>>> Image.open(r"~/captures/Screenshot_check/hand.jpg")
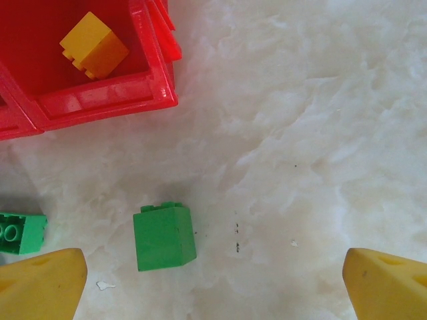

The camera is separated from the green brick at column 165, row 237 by 17.3cm.
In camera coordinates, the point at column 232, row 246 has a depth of 19.3cm.
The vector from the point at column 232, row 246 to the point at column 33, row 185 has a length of 19.4cm.
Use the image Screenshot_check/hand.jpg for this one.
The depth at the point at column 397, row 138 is 18.1cm.
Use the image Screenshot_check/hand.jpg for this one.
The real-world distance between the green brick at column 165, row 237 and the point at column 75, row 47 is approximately 17.4cm.
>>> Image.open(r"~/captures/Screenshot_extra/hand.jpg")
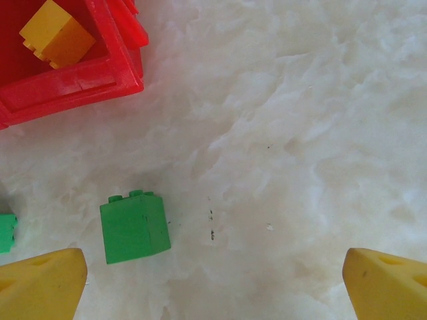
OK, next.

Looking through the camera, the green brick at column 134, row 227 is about 16.4cm away.
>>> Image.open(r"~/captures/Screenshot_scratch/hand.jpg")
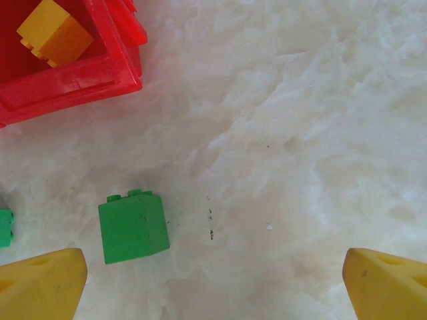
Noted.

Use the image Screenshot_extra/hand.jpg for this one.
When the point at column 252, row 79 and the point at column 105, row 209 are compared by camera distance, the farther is the point at column 252, row 79.
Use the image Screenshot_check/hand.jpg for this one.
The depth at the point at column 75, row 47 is 21.7cm.
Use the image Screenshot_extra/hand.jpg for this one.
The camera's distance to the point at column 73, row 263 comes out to 8.6cm.
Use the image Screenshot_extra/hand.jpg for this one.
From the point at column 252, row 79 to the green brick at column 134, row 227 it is 13.5cm.
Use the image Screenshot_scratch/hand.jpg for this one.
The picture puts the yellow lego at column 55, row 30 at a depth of 20.2cm.
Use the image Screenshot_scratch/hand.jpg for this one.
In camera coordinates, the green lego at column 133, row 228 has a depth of 16.2cm.
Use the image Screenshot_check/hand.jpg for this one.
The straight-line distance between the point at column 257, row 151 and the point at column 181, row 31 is 13.3cm.
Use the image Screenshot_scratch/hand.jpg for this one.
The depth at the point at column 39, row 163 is 22.6cm.
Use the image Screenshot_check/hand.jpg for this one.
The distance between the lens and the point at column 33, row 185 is 24.4cm.
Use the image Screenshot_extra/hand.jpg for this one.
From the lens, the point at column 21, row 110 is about 19.8cm away.
